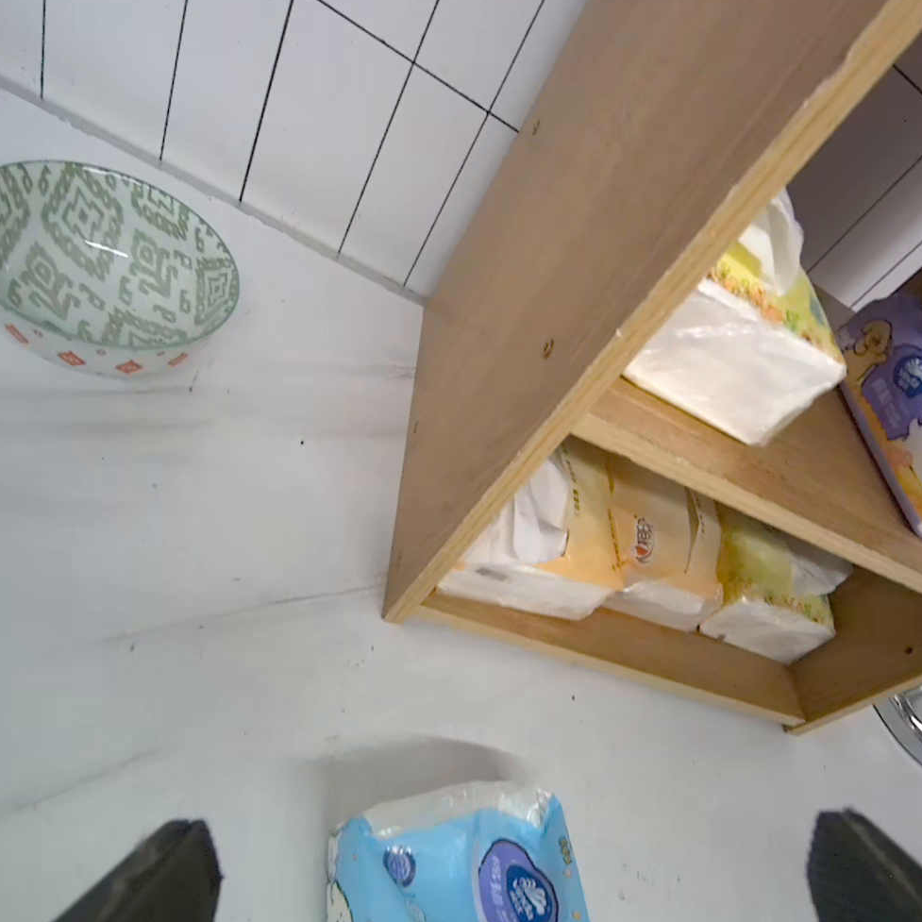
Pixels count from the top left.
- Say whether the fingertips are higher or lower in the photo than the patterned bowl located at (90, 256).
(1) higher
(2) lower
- (2) lower
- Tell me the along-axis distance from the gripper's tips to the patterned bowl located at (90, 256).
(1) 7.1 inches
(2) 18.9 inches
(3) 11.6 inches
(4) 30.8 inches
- (3) 11.6 inches
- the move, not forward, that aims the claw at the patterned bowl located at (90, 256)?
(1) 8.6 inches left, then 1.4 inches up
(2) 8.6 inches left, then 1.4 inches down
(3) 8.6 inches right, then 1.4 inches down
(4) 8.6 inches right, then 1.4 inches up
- (1) 8.6 inches left, then 1.4 inches up
